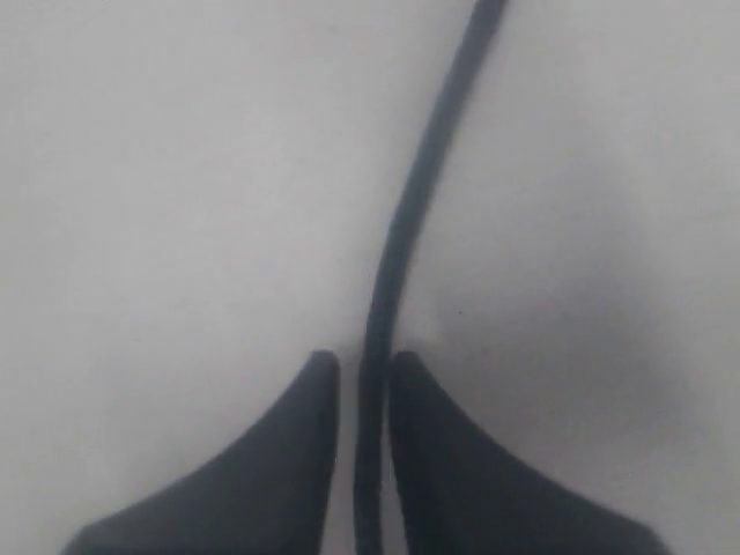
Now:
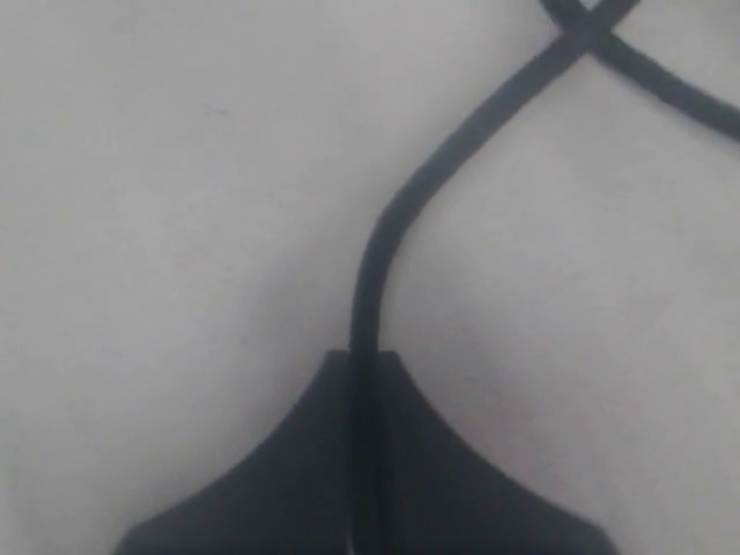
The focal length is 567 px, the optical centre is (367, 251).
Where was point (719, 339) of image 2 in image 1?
out of view
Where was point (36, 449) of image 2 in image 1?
[142, 348]
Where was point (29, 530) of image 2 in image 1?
[133, 419]
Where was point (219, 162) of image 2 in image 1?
[313, 86]
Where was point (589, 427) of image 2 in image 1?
[695, 386]
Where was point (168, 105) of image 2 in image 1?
[269, 29]
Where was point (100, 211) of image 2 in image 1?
[203, 132]
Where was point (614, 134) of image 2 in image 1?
out of view
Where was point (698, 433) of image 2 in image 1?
out of view
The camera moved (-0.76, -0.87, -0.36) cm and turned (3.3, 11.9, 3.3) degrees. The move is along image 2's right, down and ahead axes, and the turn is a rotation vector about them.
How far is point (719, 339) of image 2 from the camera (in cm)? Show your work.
Match in image 1: out of view, so can't triangulate
Estimated depth ≈ 13.8 cm
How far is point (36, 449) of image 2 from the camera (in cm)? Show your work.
Match in image 1: (142, 348)
Lens distortion: small
Without the rotation = (142, 348) rotated by (-3.3, -11.9, -3.3) degrees = (-5, 414)
Disparity in x = -5 - 36 = -41 px
Pixels from centre = -5 - 367 = -372 px
Depth = (focal length × move right - pixels from centre × move ahead) / disparity = (567 × (-0.76) - (-372) × (-0.36)) / (-41) = (-430.92 - 133.92) / (-41) = -564.84 / (-41) = 13.8 cm
